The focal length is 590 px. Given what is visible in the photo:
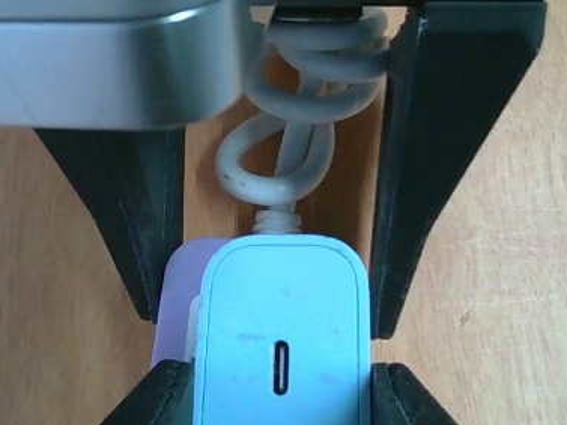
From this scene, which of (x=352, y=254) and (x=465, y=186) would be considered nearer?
(x=352, y=254)

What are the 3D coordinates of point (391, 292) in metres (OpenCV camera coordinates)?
(0.023, 0.017, 0.128)

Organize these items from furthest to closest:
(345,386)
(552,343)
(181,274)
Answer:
(552,343) → (181,274) → (345,386)

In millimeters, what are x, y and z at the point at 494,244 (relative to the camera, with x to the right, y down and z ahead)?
(61, 9, 171)

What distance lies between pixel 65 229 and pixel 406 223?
4.25 inches

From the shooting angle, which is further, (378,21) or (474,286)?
(474,286)

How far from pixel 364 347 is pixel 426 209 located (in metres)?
0.034

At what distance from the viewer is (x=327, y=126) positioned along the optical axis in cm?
16.4

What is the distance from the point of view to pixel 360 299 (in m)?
0.094

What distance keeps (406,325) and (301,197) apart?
1.81 inches

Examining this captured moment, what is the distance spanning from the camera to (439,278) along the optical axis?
0.553 ft

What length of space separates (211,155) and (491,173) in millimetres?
85

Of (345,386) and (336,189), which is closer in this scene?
(345,386)

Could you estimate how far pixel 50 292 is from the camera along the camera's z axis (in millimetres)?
171

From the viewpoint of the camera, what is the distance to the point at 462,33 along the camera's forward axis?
0.301ft

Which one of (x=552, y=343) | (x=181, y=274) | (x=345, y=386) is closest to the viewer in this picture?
(x=345, y=386)

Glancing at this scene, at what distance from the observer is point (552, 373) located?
6.30 inches

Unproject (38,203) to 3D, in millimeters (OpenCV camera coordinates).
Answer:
(-75, -3, 179)

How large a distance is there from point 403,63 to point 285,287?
0.141 feet

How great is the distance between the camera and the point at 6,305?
0.559 ft

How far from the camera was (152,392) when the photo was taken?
0.268 ft

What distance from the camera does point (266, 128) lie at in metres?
0.174

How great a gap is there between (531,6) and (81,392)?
144mm
